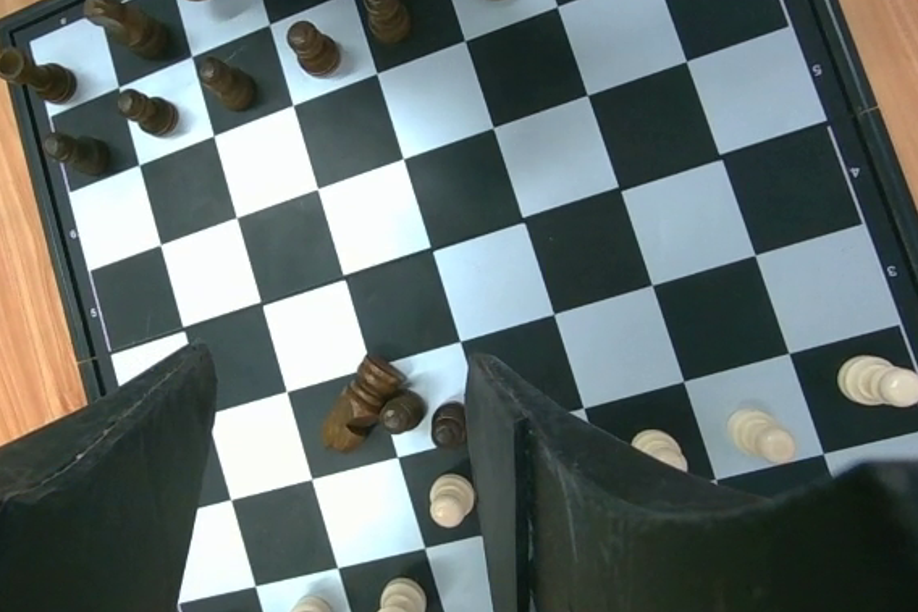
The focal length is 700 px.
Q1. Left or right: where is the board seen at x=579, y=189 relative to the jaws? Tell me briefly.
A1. I'm going with right.

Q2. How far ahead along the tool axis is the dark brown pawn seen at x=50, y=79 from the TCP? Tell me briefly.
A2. Around 168 millimetres forward.

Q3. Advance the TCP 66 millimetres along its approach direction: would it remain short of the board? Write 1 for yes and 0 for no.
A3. 1

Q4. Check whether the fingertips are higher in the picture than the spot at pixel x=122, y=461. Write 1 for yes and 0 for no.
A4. 1.

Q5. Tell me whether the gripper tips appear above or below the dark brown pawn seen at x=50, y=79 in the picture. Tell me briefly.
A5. The gripper tips appear below the dark brown pawn seen at x=50, y=79 in the picture.

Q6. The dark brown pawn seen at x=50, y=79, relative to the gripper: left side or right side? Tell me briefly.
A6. Going by the photo, left.

